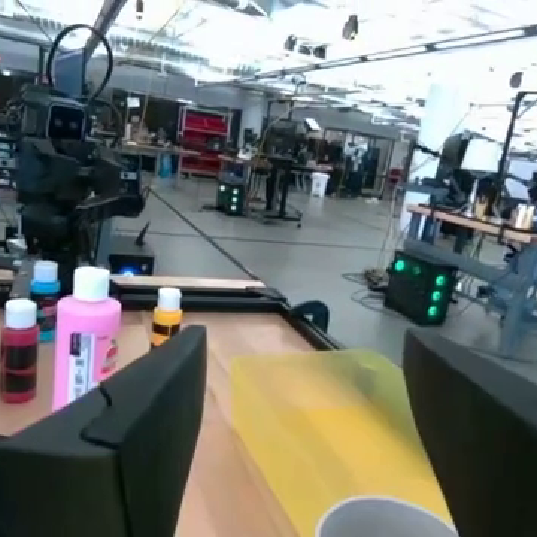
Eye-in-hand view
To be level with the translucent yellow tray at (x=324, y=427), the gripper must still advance 325 millimetres.
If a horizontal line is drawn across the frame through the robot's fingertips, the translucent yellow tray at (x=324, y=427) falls below it.
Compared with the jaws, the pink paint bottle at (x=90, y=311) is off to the left.
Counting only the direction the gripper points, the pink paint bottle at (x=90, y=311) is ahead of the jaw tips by 245 millimetres.
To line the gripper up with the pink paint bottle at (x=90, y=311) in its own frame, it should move 148 millimetres left and 111 millimetres down.
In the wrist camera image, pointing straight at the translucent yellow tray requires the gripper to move down.
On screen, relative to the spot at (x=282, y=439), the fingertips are higher.
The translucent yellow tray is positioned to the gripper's right.
